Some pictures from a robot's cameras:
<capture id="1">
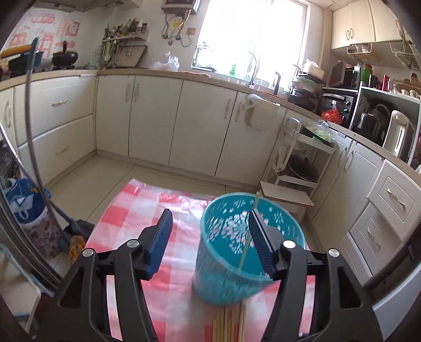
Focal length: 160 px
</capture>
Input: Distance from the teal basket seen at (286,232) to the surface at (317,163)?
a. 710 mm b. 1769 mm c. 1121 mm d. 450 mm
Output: c
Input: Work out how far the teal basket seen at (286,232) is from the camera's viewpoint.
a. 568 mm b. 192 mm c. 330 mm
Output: b
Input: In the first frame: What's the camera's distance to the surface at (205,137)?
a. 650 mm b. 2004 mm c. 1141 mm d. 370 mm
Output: c
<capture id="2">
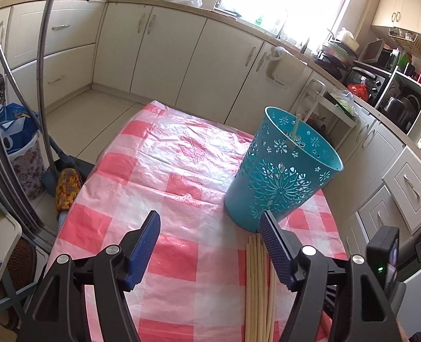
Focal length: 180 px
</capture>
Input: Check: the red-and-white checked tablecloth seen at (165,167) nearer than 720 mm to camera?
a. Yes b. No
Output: a
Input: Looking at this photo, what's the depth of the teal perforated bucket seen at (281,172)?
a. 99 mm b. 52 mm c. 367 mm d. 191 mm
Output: d
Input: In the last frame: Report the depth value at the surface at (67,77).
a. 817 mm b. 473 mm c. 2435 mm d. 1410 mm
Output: a
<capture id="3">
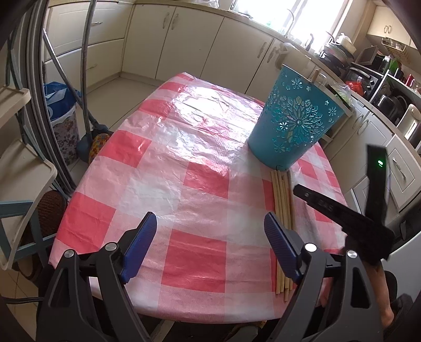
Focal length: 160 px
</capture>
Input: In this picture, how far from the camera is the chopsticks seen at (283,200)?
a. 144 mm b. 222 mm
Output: b
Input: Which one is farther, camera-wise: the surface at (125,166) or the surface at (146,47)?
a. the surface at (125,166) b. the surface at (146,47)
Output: b
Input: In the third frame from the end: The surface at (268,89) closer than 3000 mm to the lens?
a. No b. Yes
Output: b
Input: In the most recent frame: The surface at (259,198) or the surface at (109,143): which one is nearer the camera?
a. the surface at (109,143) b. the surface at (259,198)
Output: a
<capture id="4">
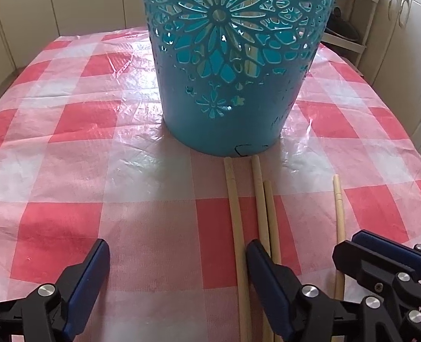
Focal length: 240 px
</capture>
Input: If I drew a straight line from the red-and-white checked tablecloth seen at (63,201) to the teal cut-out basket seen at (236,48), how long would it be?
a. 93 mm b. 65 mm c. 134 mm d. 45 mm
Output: c
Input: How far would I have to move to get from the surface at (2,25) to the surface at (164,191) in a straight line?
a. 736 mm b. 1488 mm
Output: b
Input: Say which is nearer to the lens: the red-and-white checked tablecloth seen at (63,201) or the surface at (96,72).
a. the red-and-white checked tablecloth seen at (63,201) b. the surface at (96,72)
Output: a
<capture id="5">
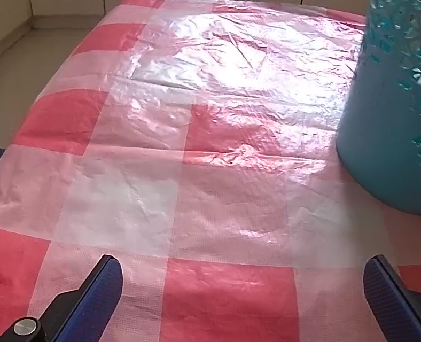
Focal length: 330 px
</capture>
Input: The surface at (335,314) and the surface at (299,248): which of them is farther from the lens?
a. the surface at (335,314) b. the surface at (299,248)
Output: b
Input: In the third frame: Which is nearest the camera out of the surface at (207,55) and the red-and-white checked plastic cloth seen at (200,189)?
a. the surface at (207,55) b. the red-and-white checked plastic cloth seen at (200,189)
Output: b
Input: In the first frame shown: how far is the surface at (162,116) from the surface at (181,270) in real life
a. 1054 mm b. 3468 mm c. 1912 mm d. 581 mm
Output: a
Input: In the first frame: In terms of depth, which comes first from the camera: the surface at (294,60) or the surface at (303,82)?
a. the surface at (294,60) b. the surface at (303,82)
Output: b
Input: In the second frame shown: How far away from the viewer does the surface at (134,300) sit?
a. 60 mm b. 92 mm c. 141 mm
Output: c
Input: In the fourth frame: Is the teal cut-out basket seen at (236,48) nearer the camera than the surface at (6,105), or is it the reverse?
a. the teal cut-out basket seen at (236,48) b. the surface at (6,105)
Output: a
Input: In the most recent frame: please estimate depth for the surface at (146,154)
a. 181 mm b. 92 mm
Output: a
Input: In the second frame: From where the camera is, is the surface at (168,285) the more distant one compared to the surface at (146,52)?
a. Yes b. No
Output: b
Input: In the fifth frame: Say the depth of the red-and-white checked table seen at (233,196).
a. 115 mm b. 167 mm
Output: b
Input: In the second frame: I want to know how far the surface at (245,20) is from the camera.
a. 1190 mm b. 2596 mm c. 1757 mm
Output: a
